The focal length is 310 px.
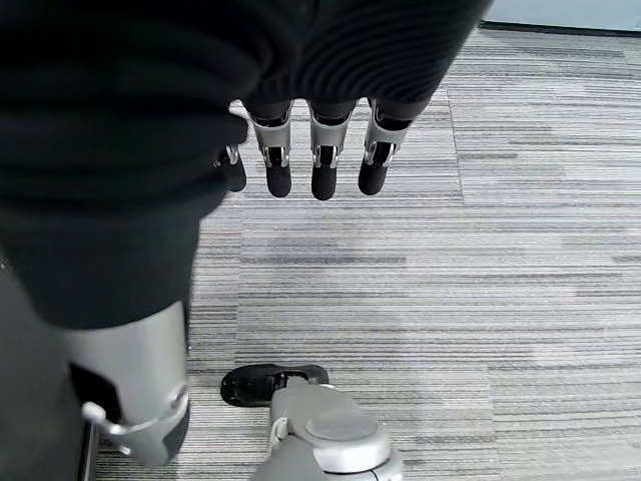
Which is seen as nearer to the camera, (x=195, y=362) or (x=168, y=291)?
(x=168, y=291)

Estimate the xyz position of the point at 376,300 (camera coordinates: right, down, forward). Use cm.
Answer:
(13.2, 8.3, 58.1)

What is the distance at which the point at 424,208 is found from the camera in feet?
2.05

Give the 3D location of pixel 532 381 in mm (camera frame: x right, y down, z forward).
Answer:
(390, 216, 540)

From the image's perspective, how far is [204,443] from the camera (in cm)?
53.1

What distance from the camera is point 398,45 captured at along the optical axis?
6.7 cm

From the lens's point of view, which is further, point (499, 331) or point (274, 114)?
point (499, 331)

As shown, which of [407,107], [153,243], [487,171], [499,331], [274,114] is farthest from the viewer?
[487,171]

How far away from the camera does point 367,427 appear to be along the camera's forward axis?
0.25m

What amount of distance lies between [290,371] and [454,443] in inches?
11.59

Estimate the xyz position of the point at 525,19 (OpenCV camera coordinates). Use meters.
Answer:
(0.500, -0.534, 0.707)

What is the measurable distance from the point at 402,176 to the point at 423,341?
1.063 ft

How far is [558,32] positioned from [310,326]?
89.7 centimetres

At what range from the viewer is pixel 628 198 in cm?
62.3

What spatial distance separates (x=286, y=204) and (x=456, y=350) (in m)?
0.41

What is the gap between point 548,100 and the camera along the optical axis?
2.245 feet

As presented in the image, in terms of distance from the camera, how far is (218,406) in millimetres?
546

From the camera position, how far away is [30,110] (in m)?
0.04

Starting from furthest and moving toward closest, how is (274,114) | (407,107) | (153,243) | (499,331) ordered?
(499,331), (274,114), (407,107), (153,243)

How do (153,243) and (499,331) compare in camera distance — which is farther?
(499,331)

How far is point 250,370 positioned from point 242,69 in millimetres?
529

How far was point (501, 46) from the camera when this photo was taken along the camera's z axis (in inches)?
28.55

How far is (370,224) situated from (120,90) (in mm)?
594
